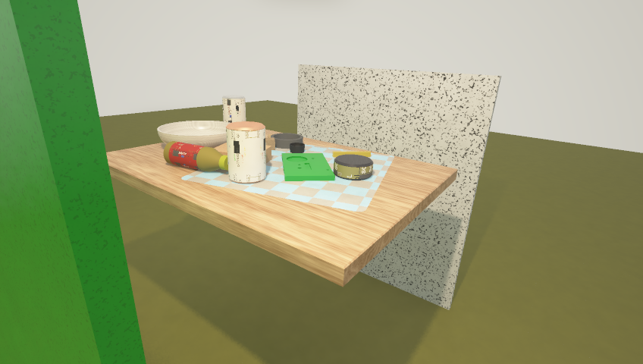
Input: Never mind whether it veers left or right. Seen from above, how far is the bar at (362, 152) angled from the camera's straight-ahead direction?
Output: 79°
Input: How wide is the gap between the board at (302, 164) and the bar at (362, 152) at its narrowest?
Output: 3 centimetres
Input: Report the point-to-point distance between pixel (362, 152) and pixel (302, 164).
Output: 19 centimetres
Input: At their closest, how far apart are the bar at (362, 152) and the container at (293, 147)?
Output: 8 centimetres
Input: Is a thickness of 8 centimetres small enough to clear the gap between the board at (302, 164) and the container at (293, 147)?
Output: nope
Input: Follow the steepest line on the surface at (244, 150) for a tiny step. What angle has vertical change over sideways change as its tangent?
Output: 90°
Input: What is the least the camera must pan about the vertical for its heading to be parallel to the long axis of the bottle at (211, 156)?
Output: 67°
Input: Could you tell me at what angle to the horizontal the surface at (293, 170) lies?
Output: 0°
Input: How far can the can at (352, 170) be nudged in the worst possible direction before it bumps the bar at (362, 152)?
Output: 9 centimetres
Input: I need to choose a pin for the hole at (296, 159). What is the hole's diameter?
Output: 5 centimetres
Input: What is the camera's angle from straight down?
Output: 70°
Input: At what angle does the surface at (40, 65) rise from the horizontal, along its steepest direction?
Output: 90°
